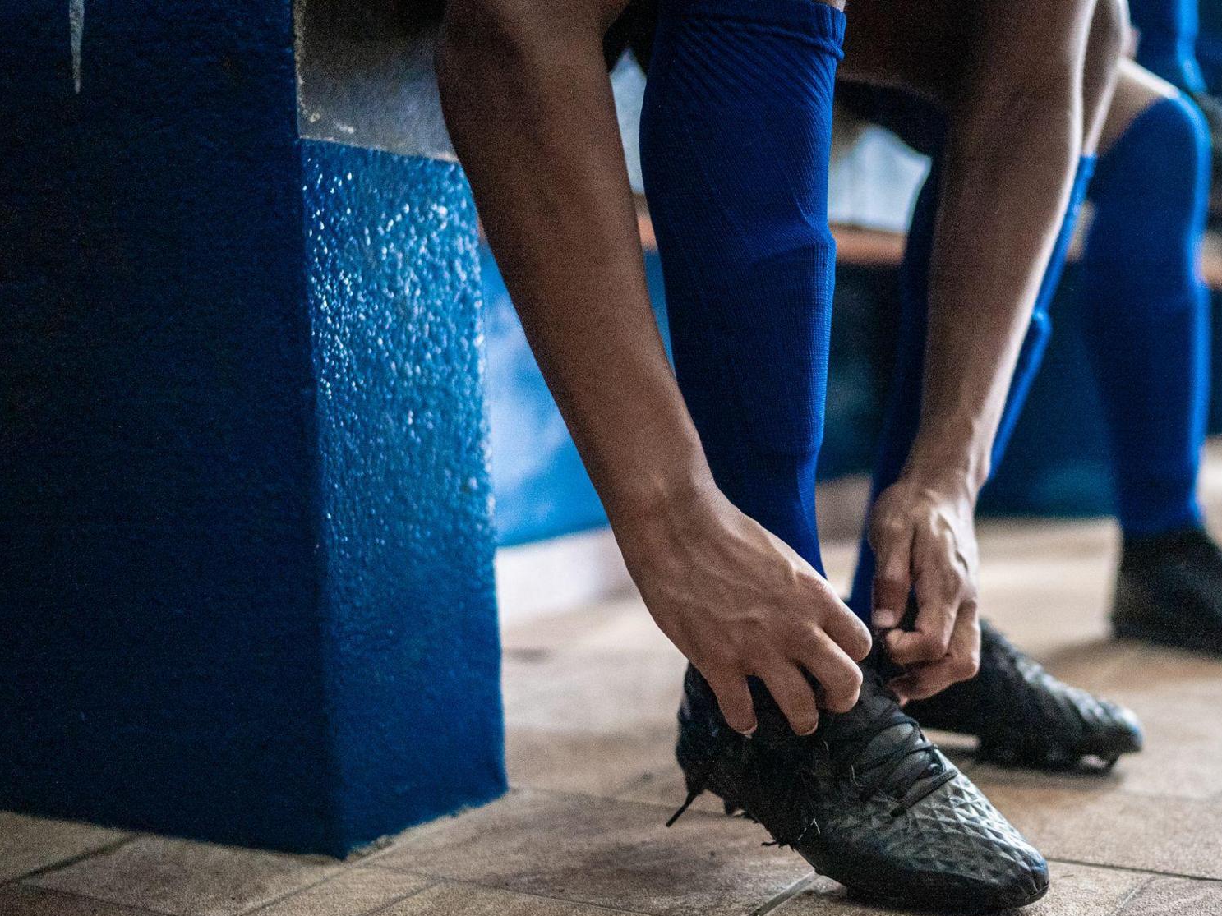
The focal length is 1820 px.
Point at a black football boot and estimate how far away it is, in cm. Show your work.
Position in the image: (864, 803)
Edge pixels: (678, 715), (1045, 887)
Size in pixels = sqrt((1045 - 678)^2 + (887 - 715)^2) = 405 px
True size ≈ 23.9 cm
Depth = focal length * true size / size in pixels = 1820 * 23.9 / 405 = 107.4 cm
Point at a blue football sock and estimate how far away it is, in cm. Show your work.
Position in the image: (915, 354)
Edge pixels: (851, 606), (1087, 155)
Size in pixels = sqrt((1087 - 851)^2 + (606 - 155)^2) = 509 px
True size ≈ 38.0 cm
Depth = focal length * true size / size in pixels = 1820 * 38.0 / 509 = 135.9 cm
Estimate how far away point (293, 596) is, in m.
1.150
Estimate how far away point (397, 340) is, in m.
1.195
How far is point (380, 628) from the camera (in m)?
1.180
